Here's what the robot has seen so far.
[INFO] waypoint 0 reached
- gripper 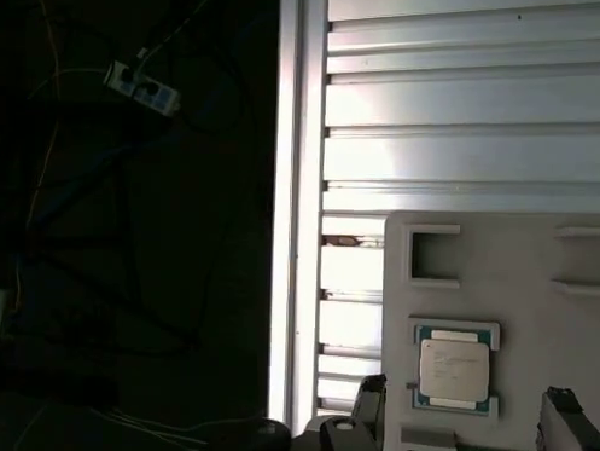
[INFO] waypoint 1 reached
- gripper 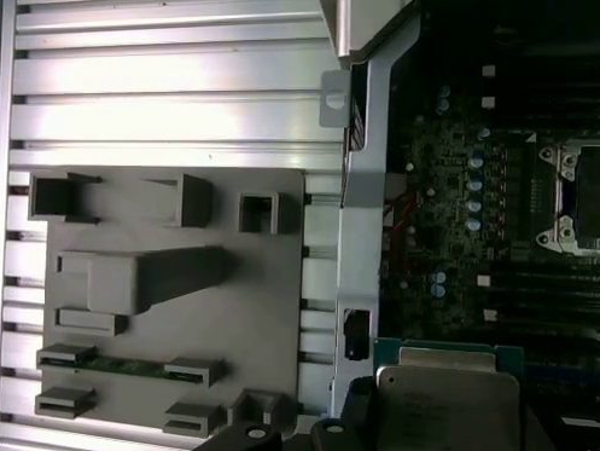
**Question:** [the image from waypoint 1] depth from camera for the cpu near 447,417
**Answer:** 12.0cm.

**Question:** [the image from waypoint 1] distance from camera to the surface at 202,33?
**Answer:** 37.4cm from the camera.

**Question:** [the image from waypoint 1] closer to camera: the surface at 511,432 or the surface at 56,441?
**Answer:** the surface at 511,432

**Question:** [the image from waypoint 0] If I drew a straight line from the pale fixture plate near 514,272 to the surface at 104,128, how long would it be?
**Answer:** It comes to 121.5cm.

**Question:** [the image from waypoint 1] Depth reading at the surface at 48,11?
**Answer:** 40.4cm, roughly.

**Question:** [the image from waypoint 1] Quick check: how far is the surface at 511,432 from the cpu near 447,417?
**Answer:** Approximately 1.5cm.

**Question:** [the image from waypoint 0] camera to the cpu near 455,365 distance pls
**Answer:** The camera is 31.0cm from the cpu near 455,365.

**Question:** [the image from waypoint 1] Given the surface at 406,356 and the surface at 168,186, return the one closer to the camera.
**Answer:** The nearer one is the surface at 406,356.

